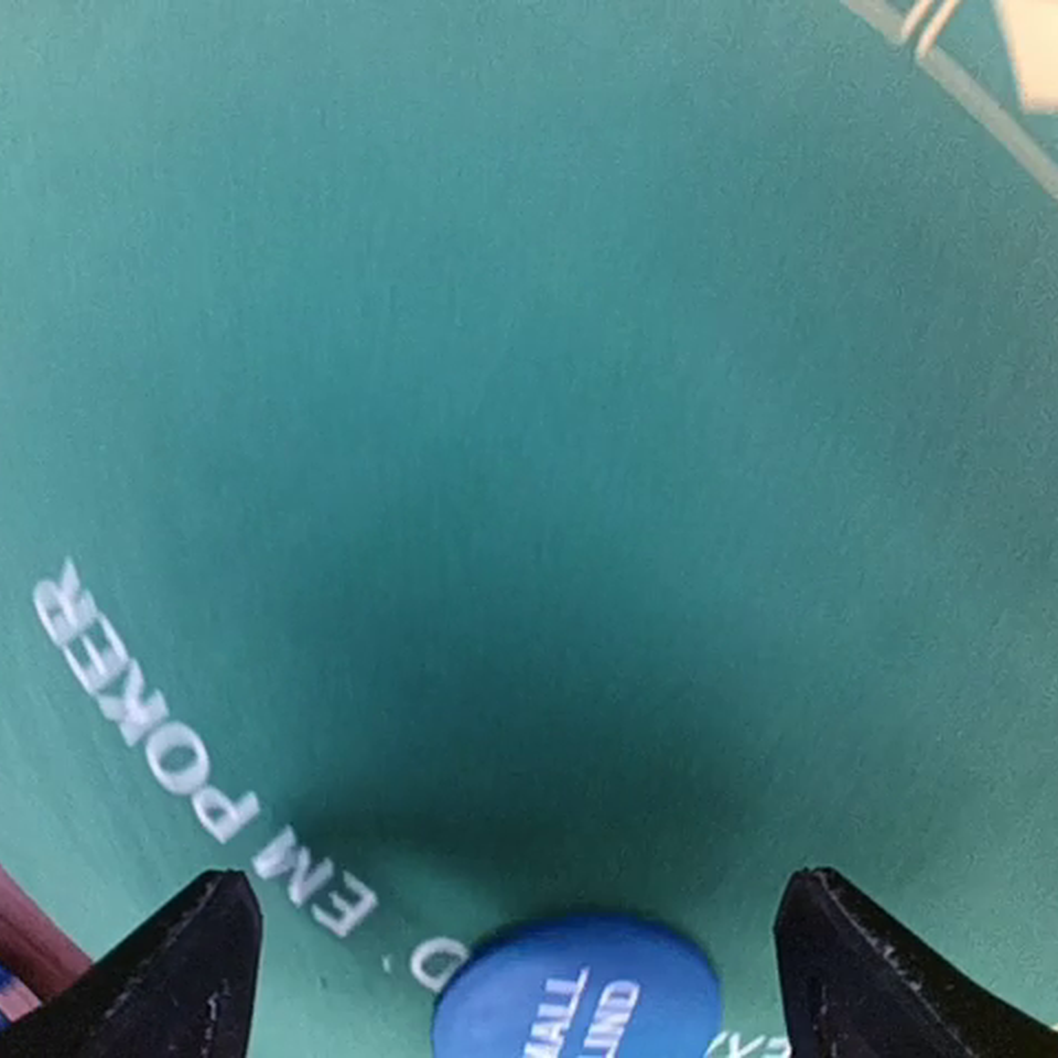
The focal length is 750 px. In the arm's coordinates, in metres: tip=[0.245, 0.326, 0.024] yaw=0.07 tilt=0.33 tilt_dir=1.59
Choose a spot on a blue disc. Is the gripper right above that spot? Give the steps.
Blue disc: pixel (591, 986)
Going straight down, the gripper lands at: (517, 879)
Error right in the picture ≈ 0.012 m
Error up in the picture ≈ -0.020 m
Picture right, in the arm's axes = (cos(yaw), sin(yaw)) = (cos(0.07), sin(0.07)) = (0.998, 0.070)
Picture up, in the arm's axes = (-sin(yaw), cos(yaw)) = (-0.070, 0.998)
Move = error right × picture right + error up × picture up = 0.012 × (0.998, 0.070) + (-0.020) × (-0.070, 0.998) = (0.013, -0.019) m
New position = tip + move = (0.245, 0.326) + (0.013, -0.019) = (0.258, 0.307) m
Distance to move = √(0.013² + (-0.019)²) = 0.023 m
Lined up (within 0.02 m)? 0.023 ≥ 0.02, so no
